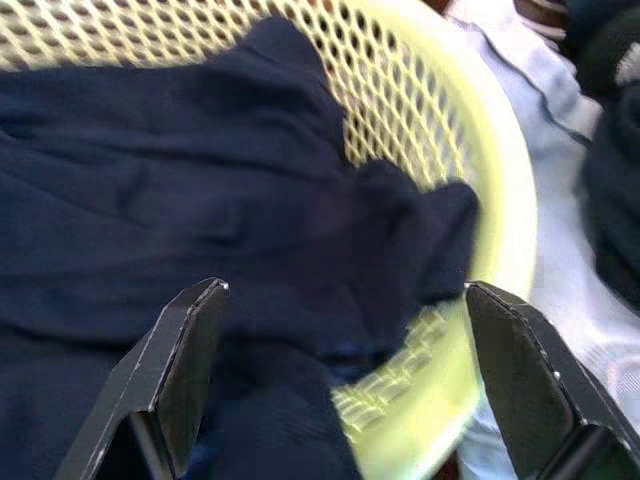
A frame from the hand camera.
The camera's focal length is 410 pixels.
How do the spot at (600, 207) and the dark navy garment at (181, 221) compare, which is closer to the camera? dark navy garment at (181, 221)
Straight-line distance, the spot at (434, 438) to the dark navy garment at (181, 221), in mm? 136
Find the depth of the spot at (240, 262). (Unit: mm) 179
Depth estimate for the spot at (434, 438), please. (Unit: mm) 98
